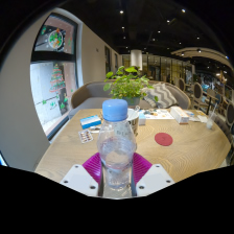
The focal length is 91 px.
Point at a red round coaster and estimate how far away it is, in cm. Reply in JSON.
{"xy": [163, 138], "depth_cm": 36.0}
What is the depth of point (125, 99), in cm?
52.1
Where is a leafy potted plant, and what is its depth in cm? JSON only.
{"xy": [128, 84], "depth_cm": 50.0}
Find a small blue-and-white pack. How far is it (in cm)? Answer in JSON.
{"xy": [91, 123], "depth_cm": 45.3}
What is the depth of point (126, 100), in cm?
52.1
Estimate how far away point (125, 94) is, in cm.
50.6
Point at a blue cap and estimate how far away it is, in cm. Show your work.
Pixel: (115, 109)
Opposite edges: (102, 110), (126, 110)
Size in the image = 126 - 102 = 24 px
Physical size ≈ 2.5 cm
Depth = focal length × physical size / size in the image = 91 × 2.5 / 24 = 9.5 cm
